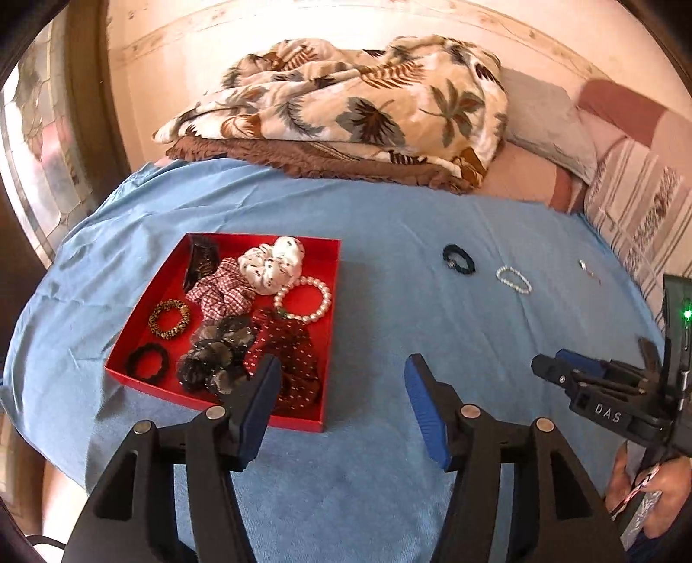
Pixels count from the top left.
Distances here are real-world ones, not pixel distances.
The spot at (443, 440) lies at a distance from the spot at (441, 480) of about eighteen centimetres.
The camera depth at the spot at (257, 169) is fifty-three centimetres.
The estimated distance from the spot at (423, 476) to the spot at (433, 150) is fifty-nine centimetres.
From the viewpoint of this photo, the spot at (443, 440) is seven centimetres away.
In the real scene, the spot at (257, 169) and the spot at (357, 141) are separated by twenty-three centimetres, point to point.
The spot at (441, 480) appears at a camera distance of eighteen centimetres.
